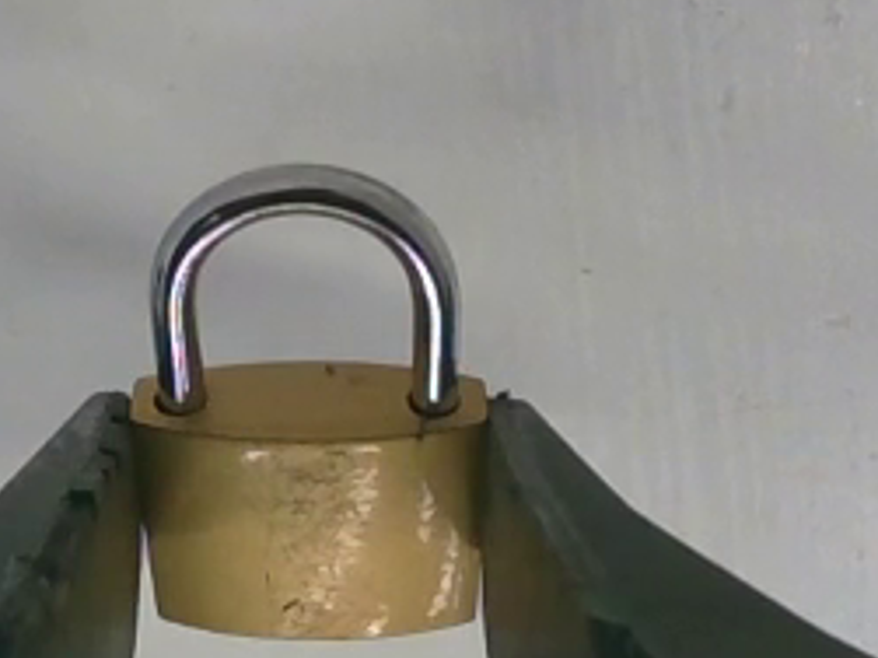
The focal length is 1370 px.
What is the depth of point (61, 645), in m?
0.092
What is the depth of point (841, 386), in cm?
24.7
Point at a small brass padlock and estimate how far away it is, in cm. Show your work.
Position in the image: (306, 488)
Edge pixels: (134, 404), (484, 404)
Size in the image = 484 - 134 = 350 px
True size: about 3.7 cm
Distance from the camera = focal length * true size / size in the image = 1370 * 3.7 / 350 = 14.5 cm
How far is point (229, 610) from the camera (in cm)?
14.6
